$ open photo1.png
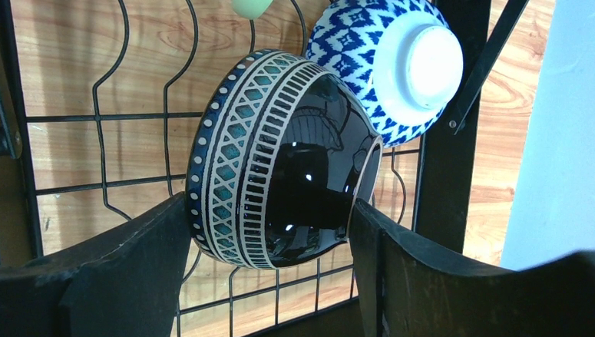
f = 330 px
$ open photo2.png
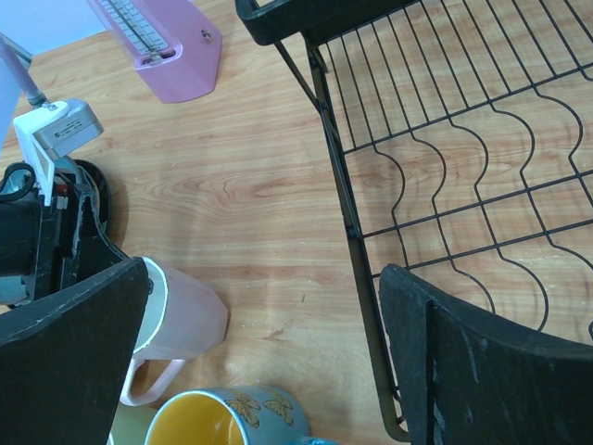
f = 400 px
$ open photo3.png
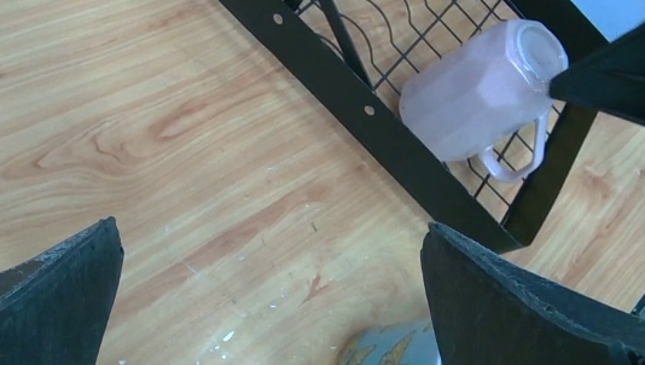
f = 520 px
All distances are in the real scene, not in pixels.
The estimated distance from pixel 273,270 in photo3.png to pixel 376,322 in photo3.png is 0.091m.
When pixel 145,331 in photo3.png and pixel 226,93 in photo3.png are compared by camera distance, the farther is pixel 226,93 in photo3.png.
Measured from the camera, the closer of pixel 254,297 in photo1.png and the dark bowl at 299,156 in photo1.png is the dark bowl at 299,156 in photo1.png.
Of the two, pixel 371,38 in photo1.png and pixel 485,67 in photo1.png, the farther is pixel 485,67 in photo1.png.
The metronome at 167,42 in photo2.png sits 0.477m from the camera.
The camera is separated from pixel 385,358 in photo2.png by 0.294m.
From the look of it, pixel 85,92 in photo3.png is 0.355m from the camera.
